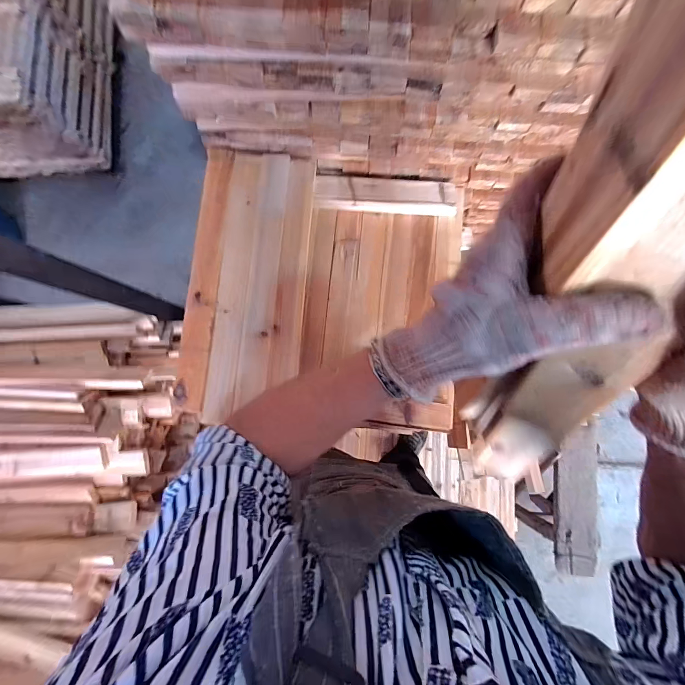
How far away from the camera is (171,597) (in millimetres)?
165

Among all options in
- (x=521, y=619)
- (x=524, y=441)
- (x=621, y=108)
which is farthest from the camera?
(x=524, y=441)

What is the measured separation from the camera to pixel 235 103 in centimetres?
52.3

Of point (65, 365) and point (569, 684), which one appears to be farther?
point (65, 365)

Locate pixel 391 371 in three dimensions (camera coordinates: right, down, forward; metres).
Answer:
(0.033, 0.019, 0.222)

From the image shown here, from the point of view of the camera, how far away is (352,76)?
46.5 centimetres

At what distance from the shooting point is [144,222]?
203.8 centimetres

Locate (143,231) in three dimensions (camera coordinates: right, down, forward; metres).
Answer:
(-1.250, -0.697, 2.050)

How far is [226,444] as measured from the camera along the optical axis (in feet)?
0.860

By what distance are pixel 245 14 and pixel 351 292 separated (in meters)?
0.417

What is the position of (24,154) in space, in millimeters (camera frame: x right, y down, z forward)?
(-1534, -909, 1574)

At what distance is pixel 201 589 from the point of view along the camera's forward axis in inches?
6.61

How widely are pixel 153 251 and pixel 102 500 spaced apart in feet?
6.016

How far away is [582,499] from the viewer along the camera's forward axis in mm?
1191

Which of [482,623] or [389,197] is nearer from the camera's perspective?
[482,623]

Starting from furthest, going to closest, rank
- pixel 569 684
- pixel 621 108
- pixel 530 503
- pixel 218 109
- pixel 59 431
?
pixel 530 503, pixel 59 431, pixel 218 109, pixel 569 684, pixel 621 108

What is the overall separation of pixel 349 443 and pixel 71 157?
1949 mm

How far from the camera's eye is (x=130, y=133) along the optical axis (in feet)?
5.985

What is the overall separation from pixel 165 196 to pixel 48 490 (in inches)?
74.61

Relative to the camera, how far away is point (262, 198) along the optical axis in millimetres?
616

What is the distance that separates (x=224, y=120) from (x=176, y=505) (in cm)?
60.0

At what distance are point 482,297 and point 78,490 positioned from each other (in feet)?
3.002

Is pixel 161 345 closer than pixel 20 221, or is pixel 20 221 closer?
pixel 161 345
